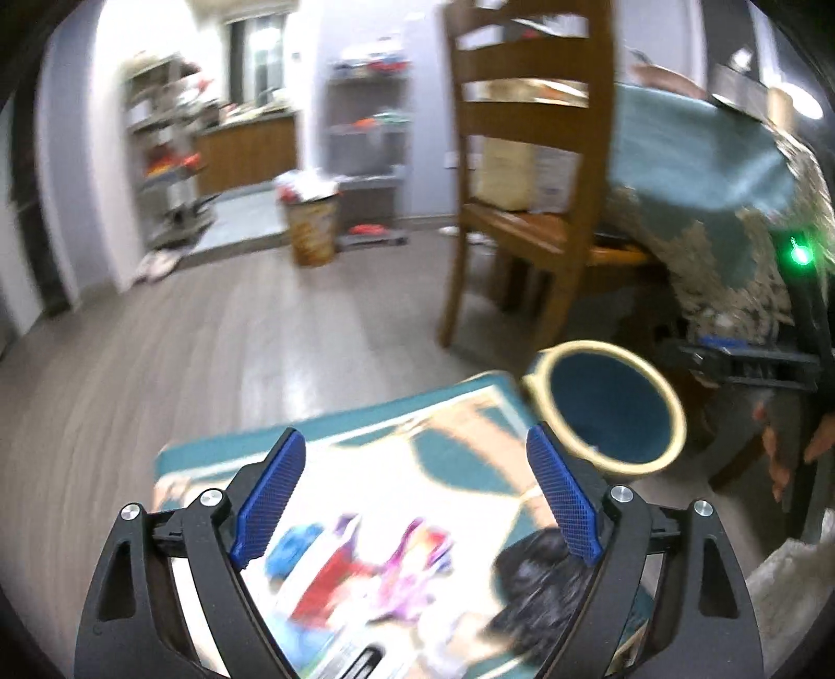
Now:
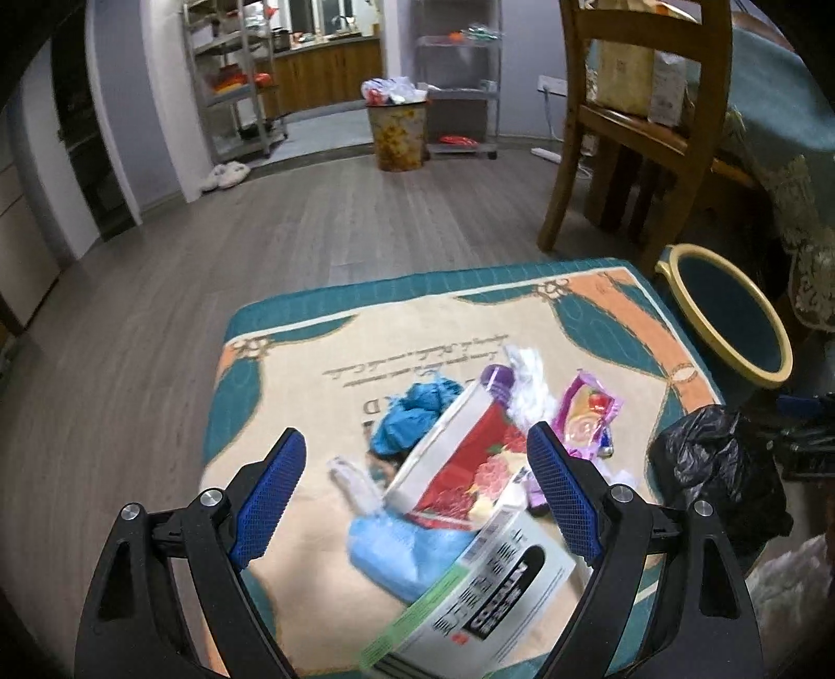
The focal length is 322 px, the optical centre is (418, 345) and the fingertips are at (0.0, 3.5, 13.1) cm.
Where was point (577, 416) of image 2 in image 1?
[415, 548]
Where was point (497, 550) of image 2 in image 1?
[338, 650]
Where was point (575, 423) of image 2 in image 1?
[413, 553]
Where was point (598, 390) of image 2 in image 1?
[432, 528]
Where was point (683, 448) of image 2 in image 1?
[521, 564]
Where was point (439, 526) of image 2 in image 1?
[310, 625]
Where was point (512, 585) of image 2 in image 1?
[359, 669]
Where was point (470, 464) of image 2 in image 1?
[327, 586]
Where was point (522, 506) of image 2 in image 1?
[361, 619]
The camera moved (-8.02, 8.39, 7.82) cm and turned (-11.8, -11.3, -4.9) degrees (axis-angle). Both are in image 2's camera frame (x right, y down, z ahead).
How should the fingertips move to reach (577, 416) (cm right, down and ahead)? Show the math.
In image 1: (415, 548)
Lens distortion: too large to triangulate
Estimated depth ≈ 21.5 cm
Right of the camera ≈ 11.9 cm
Down from the camera ≈ 5.4 cm
From the fingertips = (right, down, depth) − fingertips = (11.9, 5.4, 21.5) − (0.0, 3.5, 13.1) = (11.9, 1.9, 8.4) cm
Between the fingers? no
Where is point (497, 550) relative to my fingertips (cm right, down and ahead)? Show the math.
In image 1: (338, 650)
Lens distortion: too large to triangulate
Estimated depth ≈ 14.1 cm
Right of the camera ≈ 4.2 cm
Down from the camera ≈ 10.9 cm
From the fingertips = (right, down, depth) − fingertips = (4.2, 10.9, 14.1) − (0.0, 3.5, 13.1) = (4.2, 7.4, 1.0) cm
Between the fingers? no
